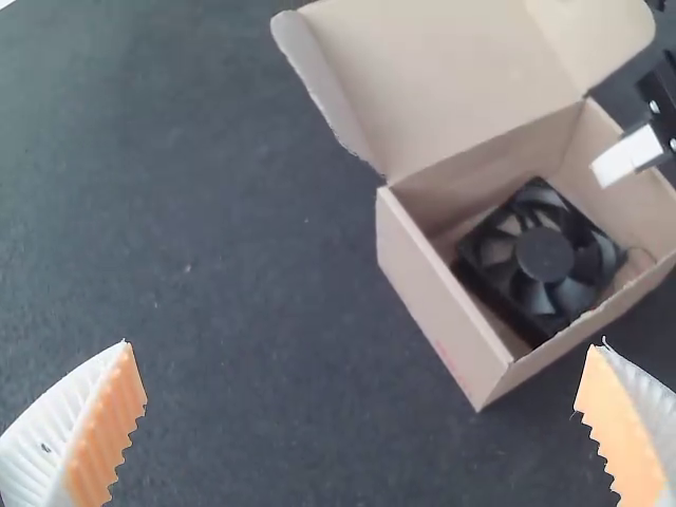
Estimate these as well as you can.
Out of the spot at (55, 116) and the raised lid at pixel (465, 74), which one is the farther away? Answer: the spot at (55, 116)
Out of the fan at pixel (544, 265) and the spot at (227, 245), which one is the farther away? Answer: the spot at (227, 245)
Out of the spot at (386, 16) and the spot at (172, 225), which one is the farther away? Answer: the spot at (172, 225)
